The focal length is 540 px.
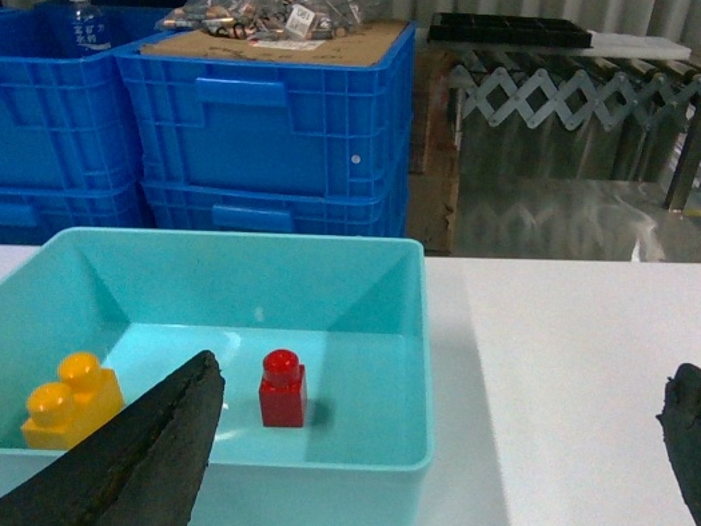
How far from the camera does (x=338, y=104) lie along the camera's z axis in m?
0.600

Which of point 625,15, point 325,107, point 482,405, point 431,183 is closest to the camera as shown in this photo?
point 482,405

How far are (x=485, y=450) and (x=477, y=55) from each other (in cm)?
131.7

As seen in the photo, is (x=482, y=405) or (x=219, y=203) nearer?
(x=482, y=405)

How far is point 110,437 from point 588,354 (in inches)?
19.03

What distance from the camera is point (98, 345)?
49.1cm

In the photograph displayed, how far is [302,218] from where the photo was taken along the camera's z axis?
0.674 m

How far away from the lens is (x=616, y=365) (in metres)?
0.472

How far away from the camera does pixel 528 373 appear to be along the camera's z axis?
0.463 metres

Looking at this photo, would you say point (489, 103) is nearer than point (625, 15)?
Yes

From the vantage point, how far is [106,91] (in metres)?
0.635

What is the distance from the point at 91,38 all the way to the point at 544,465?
91.9 cm

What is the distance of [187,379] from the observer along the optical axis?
0.305 ft

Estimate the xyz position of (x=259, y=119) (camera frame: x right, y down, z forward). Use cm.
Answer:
(-10.4, -16.6, 62.6)

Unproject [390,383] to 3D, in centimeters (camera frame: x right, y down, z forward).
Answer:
(3.4, 10.1, 44.6)

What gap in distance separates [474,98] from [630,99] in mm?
429

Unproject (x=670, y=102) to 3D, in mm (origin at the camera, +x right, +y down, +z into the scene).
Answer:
(871, -439, 1393)

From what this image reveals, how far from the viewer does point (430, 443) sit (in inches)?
10.74

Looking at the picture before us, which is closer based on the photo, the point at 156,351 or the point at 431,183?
the point at 156,351

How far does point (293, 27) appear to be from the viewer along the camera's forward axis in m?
0.773

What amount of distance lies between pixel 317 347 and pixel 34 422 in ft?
0.709

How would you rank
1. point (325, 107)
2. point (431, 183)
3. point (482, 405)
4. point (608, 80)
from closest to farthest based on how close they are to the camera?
point (482, 405)
point (325, 107)
point (431, 183)
point (608, 80)

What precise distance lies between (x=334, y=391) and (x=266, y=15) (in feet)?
1.921
